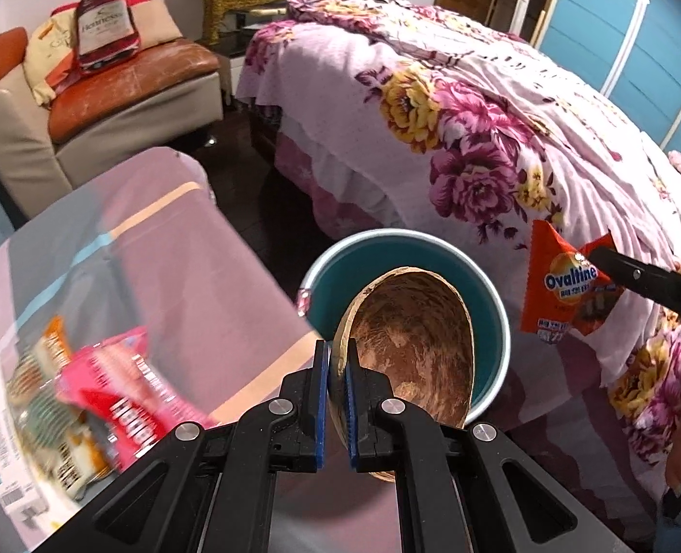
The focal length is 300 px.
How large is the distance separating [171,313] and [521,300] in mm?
374

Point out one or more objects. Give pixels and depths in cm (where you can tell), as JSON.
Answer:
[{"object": "teal bin", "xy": [491, 310], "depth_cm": 31.4}, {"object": "sofa", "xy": [99, 97]}, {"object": "red-pink snack wrapper", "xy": [133, 397], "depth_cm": 13.5}, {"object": "floral blanket", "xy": [462, 131], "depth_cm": 31.2}]

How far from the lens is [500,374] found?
261 mm

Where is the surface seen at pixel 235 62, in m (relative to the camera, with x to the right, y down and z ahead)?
(-0.452, -0.940, 0.995)

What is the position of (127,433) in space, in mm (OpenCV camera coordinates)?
(-124, 93, 123)

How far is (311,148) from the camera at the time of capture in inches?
21.60

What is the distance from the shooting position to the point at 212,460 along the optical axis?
0.063 m

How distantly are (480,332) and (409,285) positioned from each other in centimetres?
22.5

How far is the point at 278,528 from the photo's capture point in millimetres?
136

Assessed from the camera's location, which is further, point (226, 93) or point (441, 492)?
point (226, 93)

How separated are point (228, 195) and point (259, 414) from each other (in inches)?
41.23

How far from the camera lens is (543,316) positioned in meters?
0.145

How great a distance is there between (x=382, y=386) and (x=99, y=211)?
0.334 metres

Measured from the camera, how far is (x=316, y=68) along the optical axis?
41.2 centimetres

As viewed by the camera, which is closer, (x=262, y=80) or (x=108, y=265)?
(x=108, y=265)

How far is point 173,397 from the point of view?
0.149 metres

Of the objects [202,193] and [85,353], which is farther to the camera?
[202,193]

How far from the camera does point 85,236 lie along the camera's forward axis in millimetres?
223
